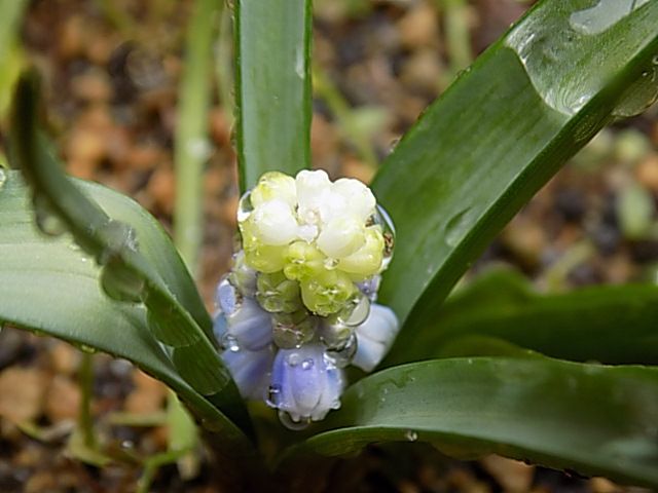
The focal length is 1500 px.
Prompt: Estimate the extra distance from the camera to the pale blue petal at 305,382 compared with the long narrow leaf at 118,261.
Response: Approximately 0.8 inches.

Prompt: How far back from the lens is the dew drop at 386,233?
Response: About 5.1 inches.

Prompt: How far is the dew drop at 386,233 located from the long narrow leaf at 118,261?
Response: It comes to 1.2 inches.

Prompt: Estimate depth: the yellow-green bud at 327,292.
Response: Estimated at 4.7 inches.

Prompt: The yellow-green bud at 327,292 from the spot at 608,47, distance?
Response: Straight line: 1.2 inches.

